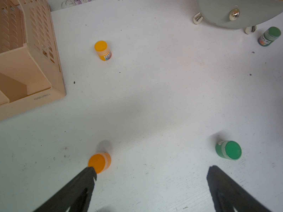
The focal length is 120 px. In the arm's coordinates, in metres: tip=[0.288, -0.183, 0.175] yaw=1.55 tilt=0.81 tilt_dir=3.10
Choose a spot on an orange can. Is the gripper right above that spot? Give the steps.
Orange can: at (100, 162)
Spot straight below the gripper: (150, 157)
Error right in the picture: about -0.092 m
Error up in the picture: about -0.006 m
Picture right, in the arm's axes = (cos(yaw), sin(yaw)) = (cos(1.55), sin(1.55)) = (0.021, 1.000)
Picture up, in the arm's axes = (-sin(yaw), cos(yaw)) = (-1.000, 0.021)
Move = error right * picture right + error up * picture up = -0.092 * (0.021, 1.000) + (-0.006) * (-1.000, 0.021) = (0.004, -0.092) m
New position = tip + move = (0.288, -0.183) + (0.004, -0.092) = (0.292, -0.275) m
Length of the move = sqrt(0.004^2 + (-0.092)^2) = 0.092 m
Lined up (within 0.02 m)? 0.092 >= 0.02, so no
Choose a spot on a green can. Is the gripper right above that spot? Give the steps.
Green can: at (229, 149)
Spot straight below the gripper: (150, 157)
Error right in the picture: about 0.151 m
Error up in the picture: about 0.014 m
Picture right, in the arm's axes = (cos(yaw), sin(yaw)) = (cos(1.55), sin(1.55)) = (0.021, 1.000)
Picture up, in the arm's axes = (-sin(yaw), cos(yaw)) = (-1.000, 0.021)
Move = error right * picture right + error up * picture up = 0.151 * (0.021, 1.000) + 0.014 * (-1.000, 0.021) = (-0.011, 0.151) m
New position = tip + move = (0.288, -0.183) + (-0.011, 0.151) = (0.277, -0.032) m
Length of the move = sqrt((-0.011)^2 + 0.151^2) = 0.151 m
Lined up (within 0.02 m)? 0.151 >= 0.02, so no
